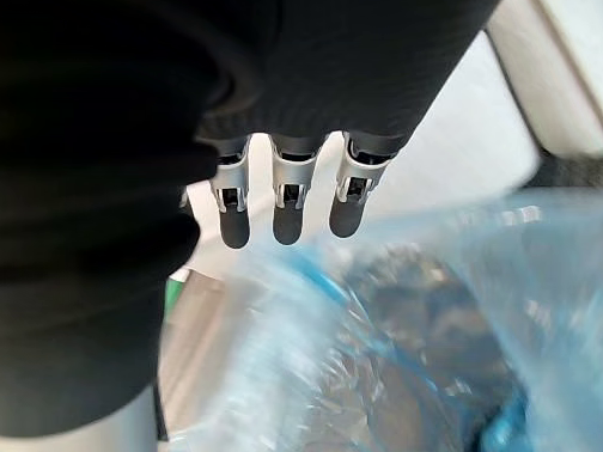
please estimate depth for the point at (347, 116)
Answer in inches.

2.9

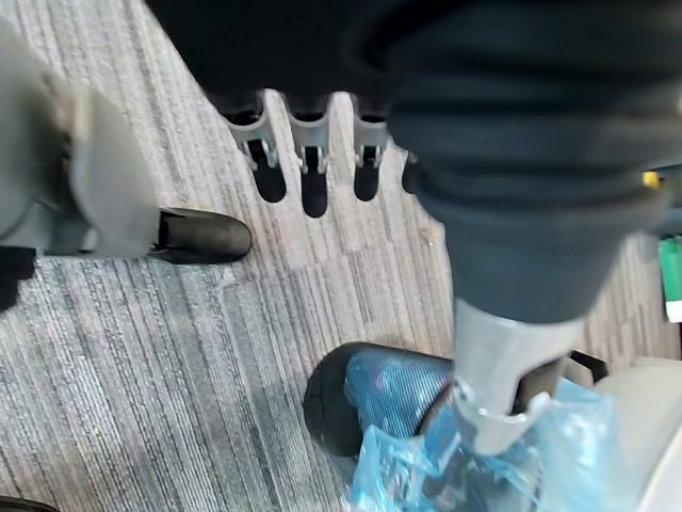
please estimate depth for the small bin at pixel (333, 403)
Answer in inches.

17.4

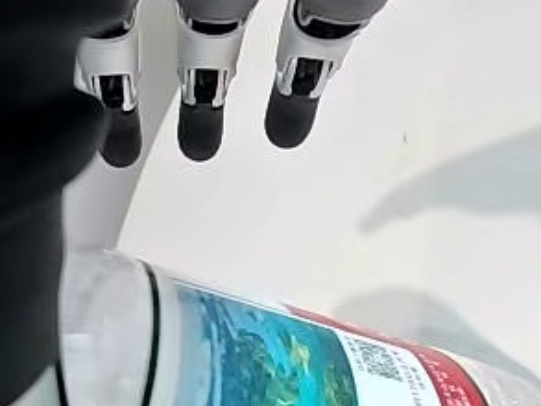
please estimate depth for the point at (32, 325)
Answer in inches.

2.4

